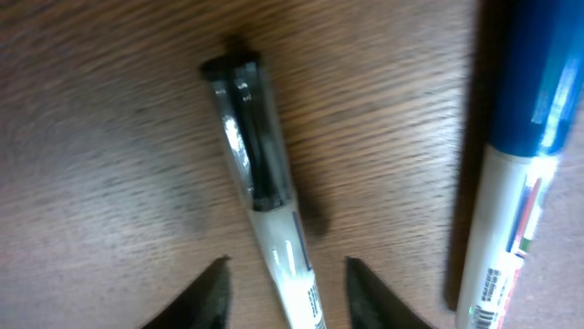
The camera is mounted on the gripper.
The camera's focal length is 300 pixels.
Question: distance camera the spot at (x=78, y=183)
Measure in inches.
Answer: 3.8 in

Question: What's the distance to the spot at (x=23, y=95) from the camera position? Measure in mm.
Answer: 81 mm

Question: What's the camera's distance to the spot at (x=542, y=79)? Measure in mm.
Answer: 61 mm

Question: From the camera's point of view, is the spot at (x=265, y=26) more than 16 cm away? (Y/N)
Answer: N

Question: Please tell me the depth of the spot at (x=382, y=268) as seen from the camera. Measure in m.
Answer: 0.116 m

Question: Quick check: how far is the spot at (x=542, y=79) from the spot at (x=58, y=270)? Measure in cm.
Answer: 17.5 cm

